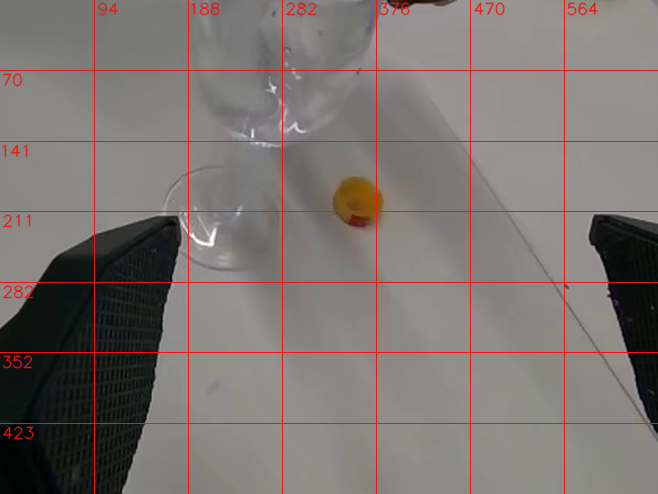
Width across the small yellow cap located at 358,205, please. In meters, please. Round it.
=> 0.03 meters
